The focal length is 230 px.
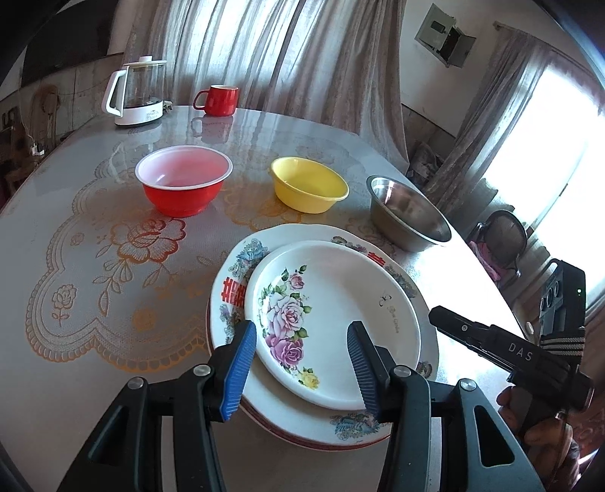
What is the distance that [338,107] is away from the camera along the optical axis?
1394 millimetres

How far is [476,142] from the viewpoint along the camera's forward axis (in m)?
1.504

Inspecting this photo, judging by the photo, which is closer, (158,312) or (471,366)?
(158,312)

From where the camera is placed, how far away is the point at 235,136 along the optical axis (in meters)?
0.433

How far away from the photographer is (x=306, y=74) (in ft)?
4.107

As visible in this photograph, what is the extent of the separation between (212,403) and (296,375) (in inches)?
3.55

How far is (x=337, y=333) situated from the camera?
0.186m

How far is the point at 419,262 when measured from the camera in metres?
0.326

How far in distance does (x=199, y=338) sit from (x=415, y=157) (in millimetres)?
2749

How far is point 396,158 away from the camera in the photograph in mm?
1764

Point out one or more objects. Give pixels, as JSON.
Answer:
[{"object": "tabletop", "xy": [57, 235]}]

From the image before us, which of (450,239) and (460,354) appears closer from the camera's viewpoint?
(460,354)

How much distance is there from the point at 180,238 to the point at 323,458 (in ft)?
0.778

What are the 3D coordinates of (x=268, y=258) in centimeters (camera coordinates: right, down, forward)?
(-2.5, -0.4, 18.2)

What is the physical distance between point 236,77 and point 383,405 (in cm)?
181.6

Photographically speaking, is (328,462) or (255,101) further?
(255,101)

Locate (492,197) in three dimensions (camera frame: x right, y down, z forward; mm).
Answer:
(1815, -627, 1573)

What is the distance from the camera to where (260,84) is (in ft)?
4.217
